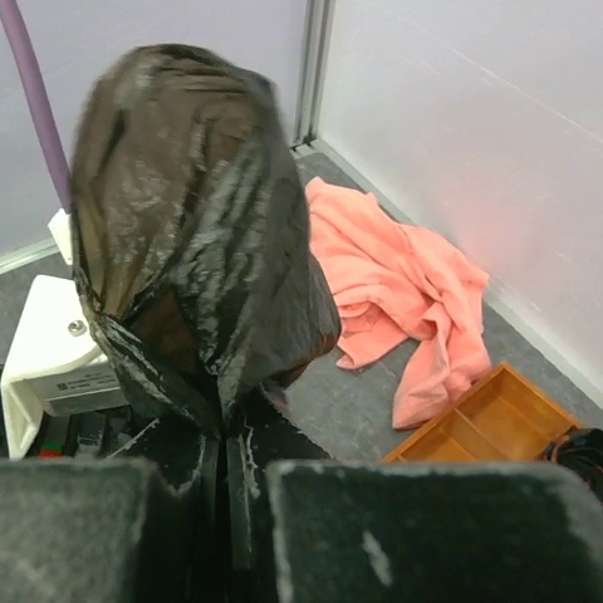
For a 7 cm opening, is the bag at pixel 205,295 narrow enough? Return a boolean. True
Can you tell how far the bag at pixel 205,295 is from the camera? About 9.0 cm
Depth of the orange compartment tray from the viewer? About 58.6 cm
